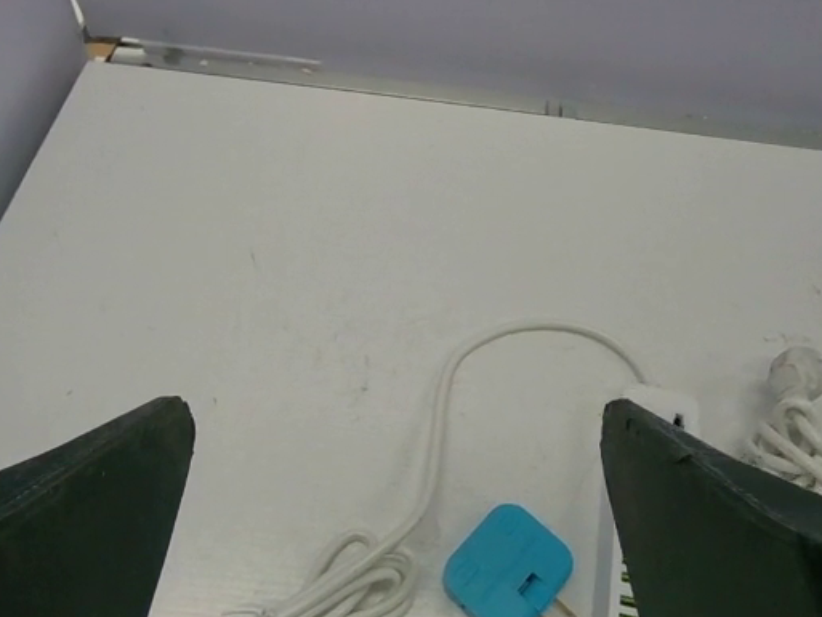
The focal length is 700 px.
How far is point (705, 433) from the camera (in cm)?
45.6
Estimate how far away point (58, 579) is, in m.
0.10
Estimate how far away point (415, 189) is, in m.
0.56
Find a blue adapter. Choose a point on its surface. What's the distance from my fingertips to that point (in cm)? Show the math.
Where the fingertips would meet: pixel (393, 411), depth ≈ 14.9 cm
Blue adapter: pixel (508, 572), depth ≈ 38.6 cm
Ahead = object depth - fingertip depth = 38.6 - 14.9 = 23.7 cm
Right of the fingertips ≈ 5.6 cm
Down from the fingertips ≈ 11.7 cm
Total distance = sqrt(ahead^2 + right^2 + down^2) = sqrt(23.7^2 + 5.6^2 + 11.7^2) = 27.0 cm
